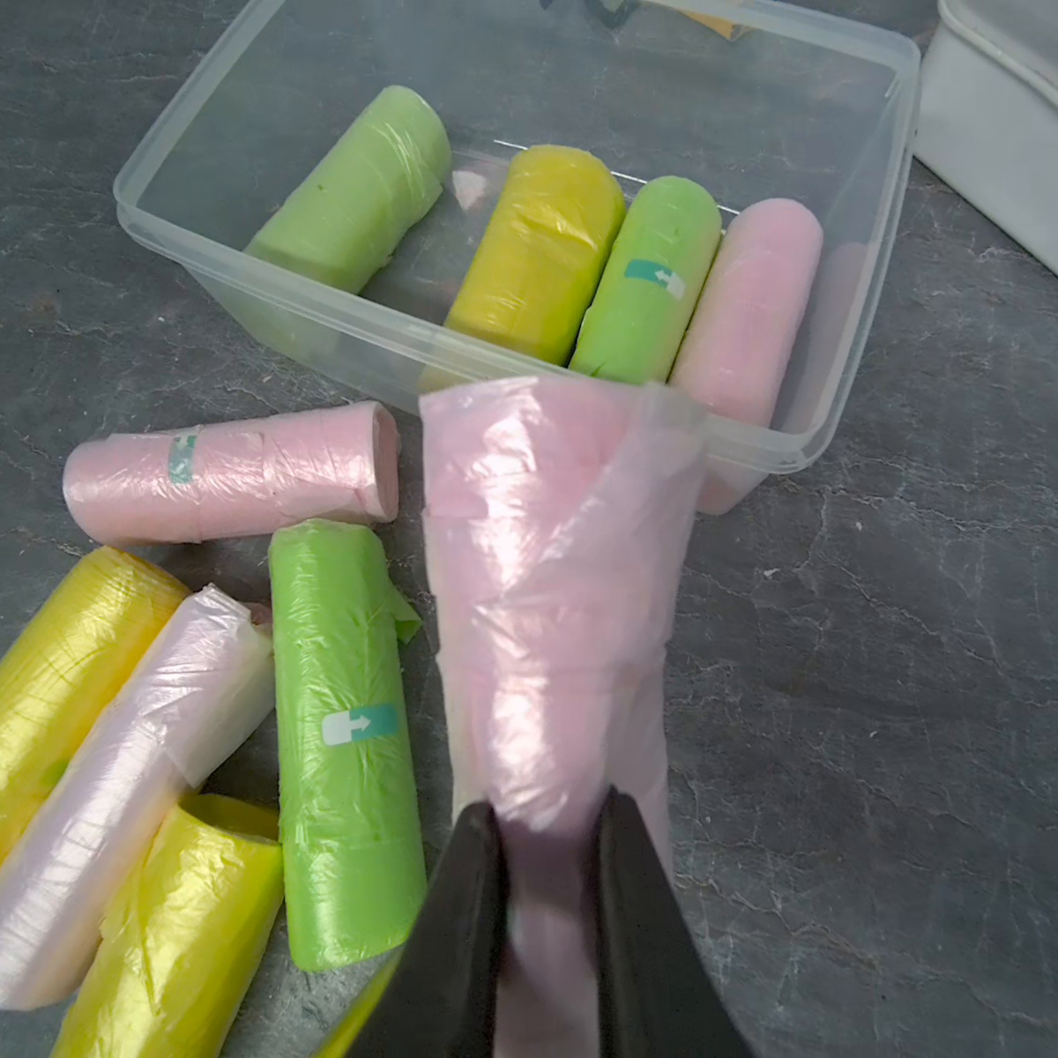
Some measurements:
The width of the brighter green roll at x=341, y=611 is 4.6cm.
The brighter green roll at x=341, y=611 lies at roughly 22.8cm from the camera.
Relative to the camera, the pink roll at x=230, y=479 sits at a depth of 25.1cm.
